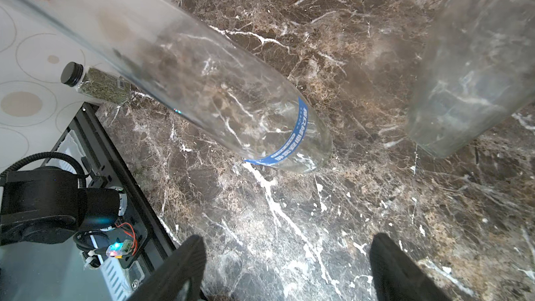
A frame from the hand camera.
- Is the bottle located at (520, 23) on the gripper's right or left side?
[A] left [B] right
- [B]
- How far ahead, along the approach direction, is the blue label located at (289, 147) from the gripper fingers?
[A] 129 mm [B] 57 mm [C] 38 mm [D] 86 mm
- [D]
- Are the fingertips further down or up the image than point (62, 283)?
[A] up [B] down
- [A]
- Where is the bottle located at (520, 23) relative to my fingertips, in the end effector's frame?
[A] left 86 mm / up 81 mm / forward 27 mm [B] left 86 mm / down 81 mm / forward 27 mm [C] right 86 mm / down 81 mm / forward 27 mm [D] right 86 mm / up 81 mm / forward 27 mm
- [D]
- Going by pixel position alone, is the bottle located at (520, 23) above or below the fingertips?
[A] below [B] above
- [B]
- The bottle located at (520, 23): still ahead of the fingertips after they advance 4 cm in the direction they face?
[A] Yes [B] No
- [B]
